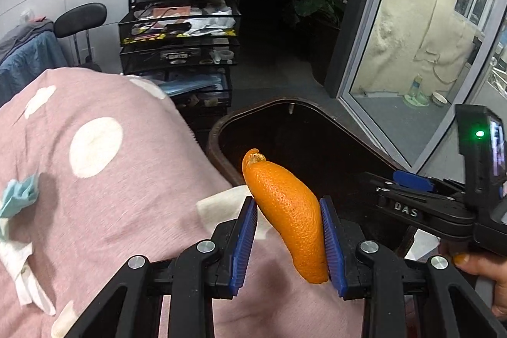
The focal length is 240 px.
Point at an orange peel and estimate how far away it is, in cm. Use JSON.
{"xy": [290, 212], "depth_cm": 10.6}
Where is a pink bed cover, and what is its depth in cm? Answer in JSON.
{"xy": [95, 192], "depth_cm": 14.9}
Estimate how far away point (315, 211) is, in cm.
10.8
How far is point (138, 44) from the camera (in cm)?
47.5
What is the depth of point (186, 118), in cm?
66.4
